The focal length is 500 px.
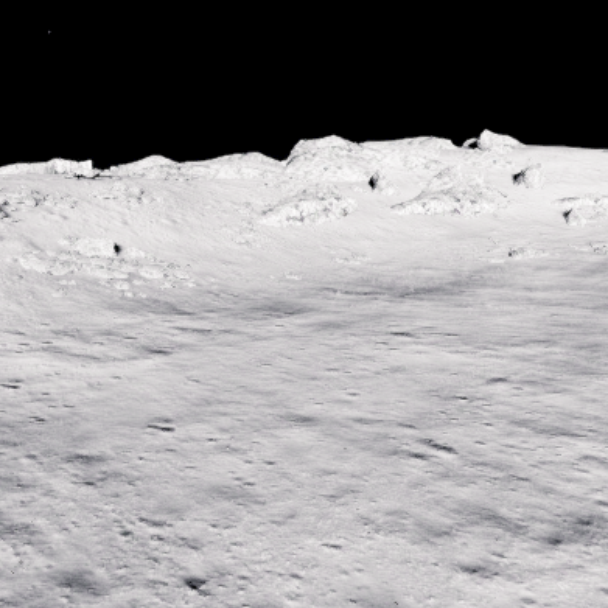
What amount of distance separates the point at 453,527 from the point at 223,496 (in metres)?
5.24

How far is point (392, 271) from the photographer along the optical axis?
4066 cm

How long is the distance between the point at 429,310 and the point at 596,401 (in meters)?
11.7

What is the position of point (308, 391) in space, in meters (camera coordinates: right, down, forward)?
(0.09, 3.10, 17.46)

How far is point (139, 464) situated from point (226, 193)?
4413 centimetres

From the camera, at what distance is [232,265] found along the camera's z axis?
121 ft

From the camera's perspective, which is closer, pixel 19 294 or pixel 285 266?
pixel 19 294

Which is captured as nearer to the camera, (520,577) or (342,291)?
(520,577)

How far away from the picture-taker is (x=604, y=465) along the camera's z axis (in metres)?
14.5

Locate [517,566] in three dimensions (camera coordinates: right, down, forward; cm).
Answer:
(430, 540, 1037)

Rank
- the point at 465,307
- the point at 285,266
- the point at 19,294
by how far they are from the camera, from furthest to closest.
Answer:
the point at 285,266 → the point at 465,307 → the point at 19,294

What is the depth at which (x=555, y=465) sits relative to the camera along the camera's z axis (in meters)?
14.3

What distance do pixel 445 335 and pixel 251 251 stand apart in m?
20.5

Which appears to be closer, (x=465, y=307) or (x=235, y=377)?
(x=235, y=377)

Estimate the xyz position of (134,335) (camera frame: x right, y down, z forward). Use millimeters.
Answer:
(-7967, 1472, 22422)

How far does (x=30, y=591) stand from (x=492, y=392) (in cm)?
1558

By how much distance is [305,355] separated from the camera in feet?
68.6

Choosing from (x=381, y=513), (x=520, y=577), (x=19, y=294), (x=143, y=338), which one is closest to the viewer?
(x=520, y=577)

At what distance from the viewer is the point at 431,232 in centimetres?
5129

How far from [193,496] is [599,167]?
73693 mm

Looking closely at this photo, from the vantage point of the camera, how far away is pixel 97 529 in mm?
9775

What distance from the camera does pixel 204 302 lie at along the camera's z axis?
28.7m

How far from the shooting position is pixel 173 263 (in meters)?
34.1
